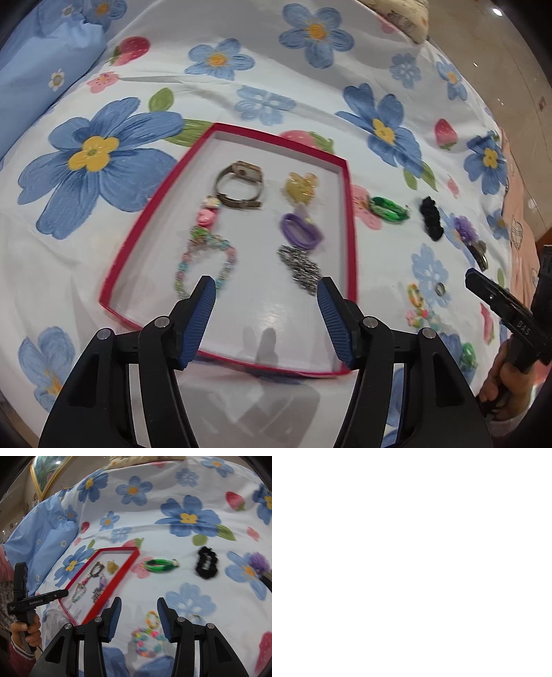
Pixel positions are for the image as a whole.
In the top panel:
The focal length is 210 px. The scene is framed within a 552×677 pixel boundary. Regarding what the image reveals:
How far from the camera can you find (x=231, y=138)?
0.30 meters

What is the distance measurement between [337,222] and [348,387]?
190 mm

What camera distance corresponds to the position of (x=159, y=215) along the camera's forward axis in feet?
0.66

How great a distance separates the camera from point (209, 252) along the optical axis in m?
0.20

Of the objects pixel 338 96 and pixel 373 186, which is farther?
pixel 338 96

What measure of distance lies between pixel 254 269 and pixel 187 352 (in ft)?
0.44

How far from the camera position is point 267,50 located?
34.7 centimetres

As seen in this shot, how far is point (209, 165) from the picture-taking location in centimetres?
26.3

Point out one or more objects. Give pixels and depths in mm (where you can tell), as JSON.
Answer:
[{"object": "shallow red-rimmed cardboard tray", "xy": [348, 221], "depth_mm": 237}, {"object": "brown-strapped wristwatch", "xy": [241, 186], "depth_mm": 258}, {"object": "purple hair tie", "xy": [300, 231]}, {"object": "silver chain", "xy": [300, 267]}]

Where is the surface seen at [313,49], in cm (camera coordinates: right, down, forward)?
(10.4, -39.3, 34.0)

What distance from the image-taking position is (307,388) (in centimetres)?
12.5

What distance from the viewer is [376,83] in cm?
39.7

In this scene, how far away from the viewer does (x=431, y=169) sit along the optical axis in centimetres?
44.1

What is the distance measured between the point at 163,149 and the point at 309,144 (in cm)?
22.7

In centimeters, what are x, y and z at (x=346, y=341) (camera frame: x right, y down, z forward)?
(3.1, 4.4, 7.0)

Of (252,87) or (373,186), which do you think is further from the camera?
(252,87)

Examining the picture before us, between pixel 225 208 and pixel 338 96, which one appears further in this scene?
pixel 338 96

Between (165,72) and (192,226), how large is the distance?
14.13 inches
